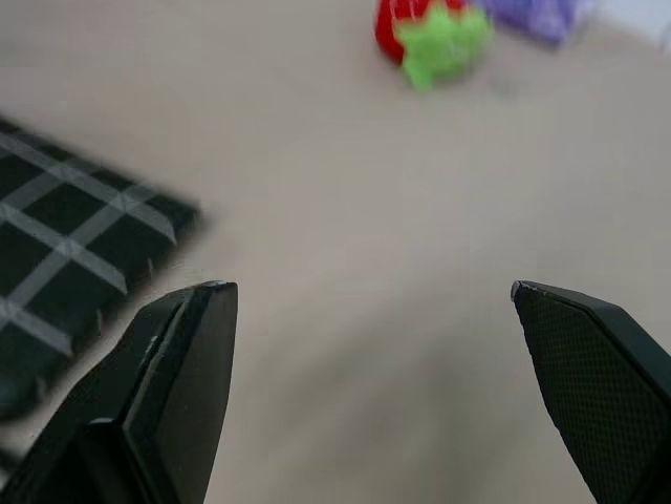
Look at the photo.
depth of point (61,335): 172 mm
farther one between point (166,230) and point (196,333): point (166,230)
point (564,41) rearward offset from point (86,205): 179 mm
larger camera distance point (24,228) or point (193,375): point (24,228)
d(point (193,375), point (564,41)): 458 mm
